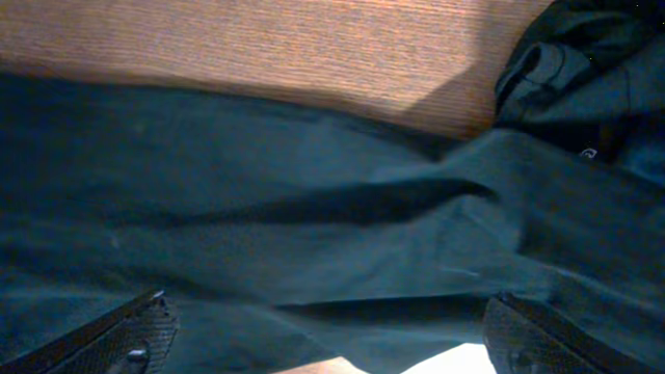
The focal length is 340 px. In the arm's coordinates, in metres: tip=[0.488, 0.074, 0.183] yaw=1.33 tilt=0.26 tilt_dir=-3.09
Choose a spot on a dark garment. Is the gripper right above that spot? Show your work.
Dark garment: at (328, 230)
Spot straight below the gripper: (348, 189)
Gap right in the picture ≈ -0.015 m
Gap up in the picture ≈ -0.034 m
Picture right, in the arm's axes = (cos(yaw), sin(yaw)) = (cos(1.33), sin(1.33)) = (0.238, 0.971)
Picture up, in the arm's axes = (-sin(yaw), cos(yaw)) = (-0.971, 0.238)
Move = gap right × picture right + gap up × picture up = -0.015 × (0.238, 0.971) + (-0.034) × (-0.971, 0.238) = (0.029, -0.023) m
Target = tip + move = (0.488, 0.074) + (0.029, -0.023) = (0.517, 0.051) m
Distance to move = √(0.029² + (-0.023)²) = 0.037 m
Lined up (within 0.02 m)? 0.037 ≥ 0.02, so no
